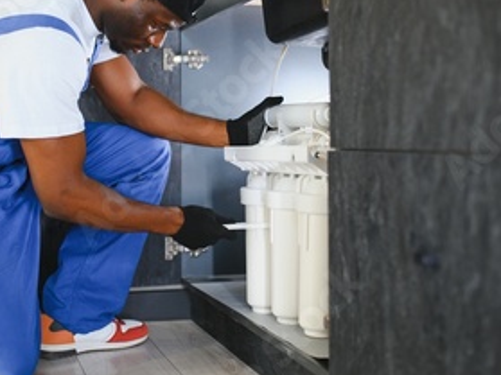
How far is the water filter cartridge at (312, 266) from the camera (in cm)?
147.1
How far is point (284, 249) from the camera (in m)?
1.600
